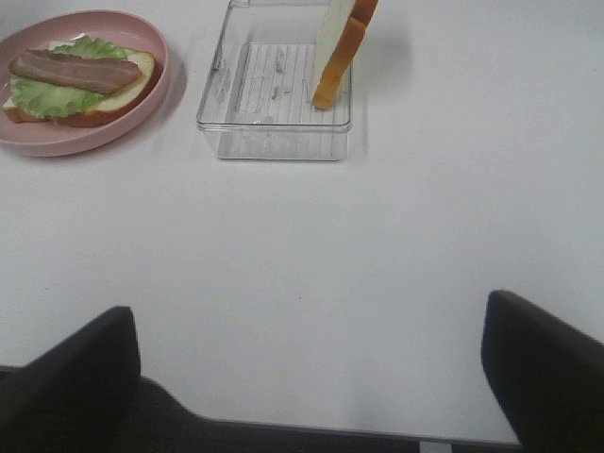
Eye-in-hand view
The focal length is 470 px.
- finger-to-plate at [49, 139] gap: 42 centimeters
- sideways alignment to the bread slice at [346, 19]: 4 centimeters to the right
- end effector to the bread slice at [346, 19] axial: 31 centimeters
